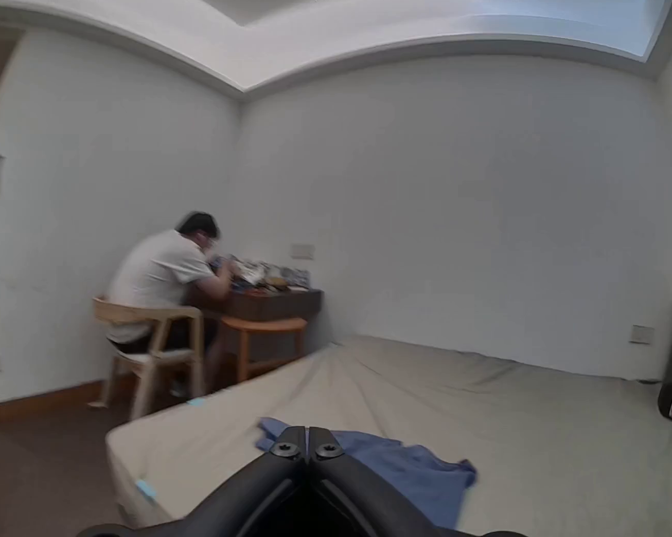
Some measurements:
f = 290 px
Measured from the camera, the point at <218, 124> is 209 cm away.
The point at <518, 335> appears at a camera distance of 136 cm.
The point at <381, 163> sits 173 cm from the camera.
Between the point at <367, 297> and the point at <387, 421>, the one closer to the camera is the point at <387, 421>.
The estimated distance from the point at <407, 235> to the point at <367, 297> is 44 cm.
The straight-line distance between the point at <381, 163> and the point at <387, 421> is 146 cm.
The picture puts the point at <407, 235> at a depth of 166 cm.
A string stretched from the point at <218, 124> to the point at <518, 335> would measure 255 cm.
